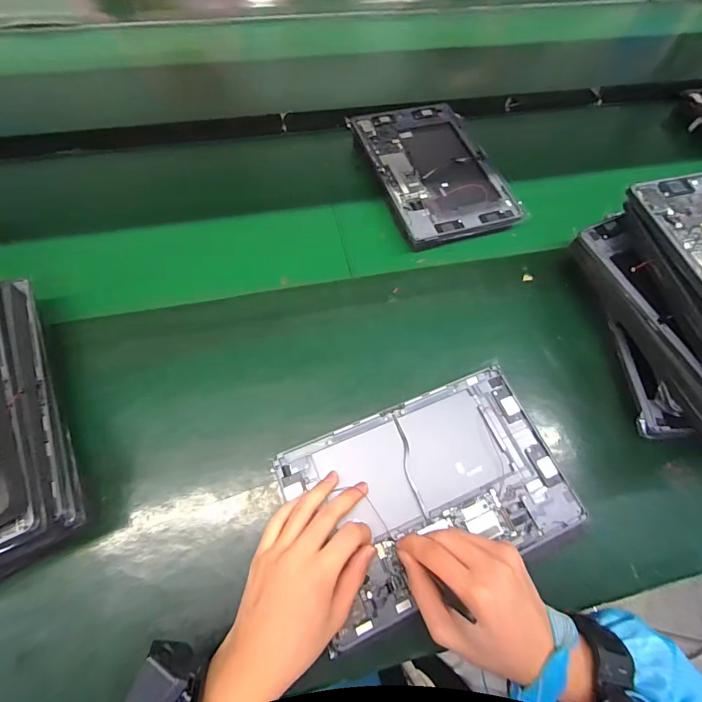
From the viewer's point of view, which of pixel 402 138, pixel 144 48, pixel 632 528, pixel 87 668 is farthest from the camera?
pixel 144 48

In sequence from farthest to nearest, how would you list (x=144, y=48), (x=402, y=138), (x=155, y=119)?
1. (x=155, y=119)
2. (x=144, y=48)
3. (x=402, y=138)

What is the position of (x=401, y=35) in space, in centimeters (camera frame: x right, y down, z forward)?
(16.3, -101.3, 122.0)

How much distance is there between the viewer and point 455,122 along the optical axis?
59.1 centimetres

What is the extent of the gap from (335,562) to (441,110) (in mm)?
645

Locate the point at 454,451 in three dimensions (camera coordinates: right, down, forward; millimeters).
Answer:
(103, 100, 379)

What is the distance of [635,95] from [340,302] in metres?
0.721

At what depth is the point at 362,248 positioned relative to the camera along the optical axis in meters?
0.510

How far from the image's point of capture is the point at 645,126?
2.319ft

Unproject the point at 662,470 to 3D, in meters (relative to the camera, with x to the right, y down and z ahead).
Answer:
(0.329, 0.127, 0.402)

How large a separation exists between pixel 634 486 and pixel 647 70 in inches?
41.59

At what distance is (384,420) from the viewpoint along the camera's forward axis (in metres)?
0.383

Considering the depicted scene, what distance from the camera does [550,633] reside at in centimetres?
27.4

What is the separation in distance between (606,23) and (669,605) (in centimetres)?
140.4

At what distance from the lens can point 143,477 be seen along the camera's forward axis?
382mm

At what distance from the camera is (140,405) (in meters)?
0.400

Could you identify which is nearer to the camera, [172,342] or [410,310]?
[172,342]

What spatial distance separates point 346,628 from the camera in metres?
0.311

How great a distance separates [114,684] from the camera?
12.16 inches

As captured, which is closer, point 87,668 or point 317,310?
point 87,668

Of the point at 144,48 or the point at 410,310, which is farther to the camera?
the point at 144,48

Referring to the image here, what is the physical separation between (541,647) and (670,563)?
19.9 centimetres

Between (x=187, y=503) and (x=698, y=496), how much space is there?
515mm
